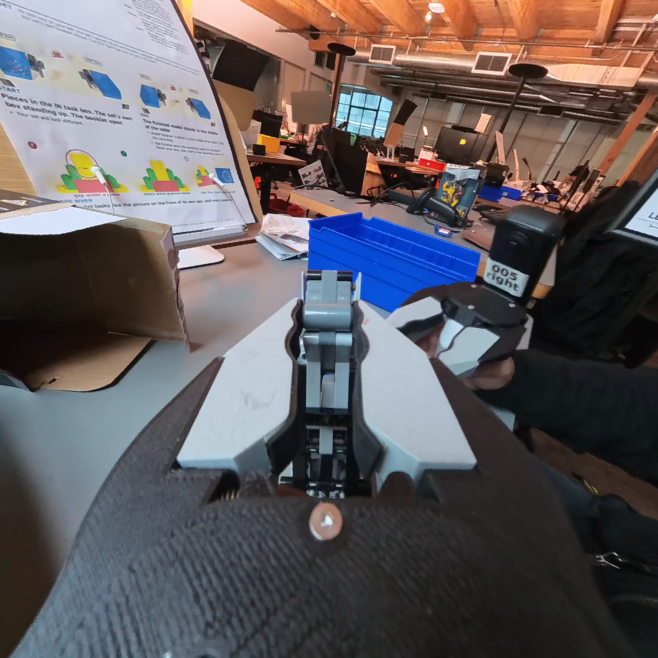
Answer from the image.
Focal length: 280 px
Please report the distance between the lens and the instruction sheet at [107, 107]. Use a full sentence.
In this image, the depth of the instruction sheet at [107, 107] is roughly 13.2 inches.
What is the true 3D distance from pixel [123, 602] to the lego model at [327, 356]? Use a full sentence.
The distance from pixel [123, 602] to the lego model at [327, 356] is 4.3 inches.
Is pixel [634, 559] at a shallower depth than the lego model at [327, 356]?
no
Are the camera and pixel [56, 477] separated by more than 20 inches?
no
